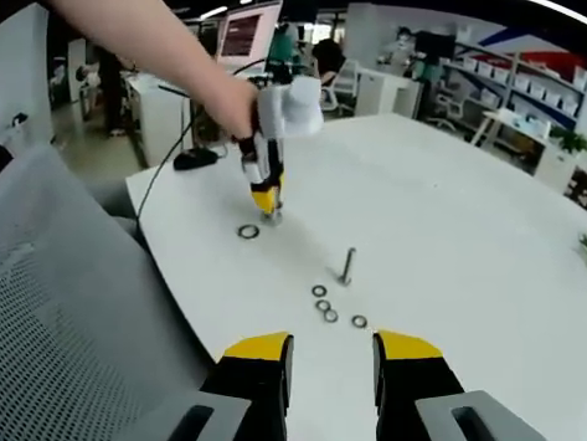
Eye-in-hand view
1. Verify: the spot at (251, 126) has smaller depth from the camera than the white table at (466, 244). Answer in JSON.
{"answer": true}
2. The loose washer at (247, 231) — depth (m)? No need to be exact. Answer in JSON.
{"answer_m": 0.41}
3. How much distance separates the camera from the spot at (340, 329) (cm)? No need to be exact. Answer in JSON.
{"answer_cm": 27}
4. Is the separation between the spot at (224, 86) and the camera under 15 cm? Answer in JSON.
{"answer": false}
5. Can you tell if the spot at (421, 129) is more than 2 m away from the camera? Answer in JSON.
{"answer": false}
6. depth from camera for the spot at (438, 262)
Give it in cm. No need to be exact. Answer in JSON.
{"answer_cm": 36}
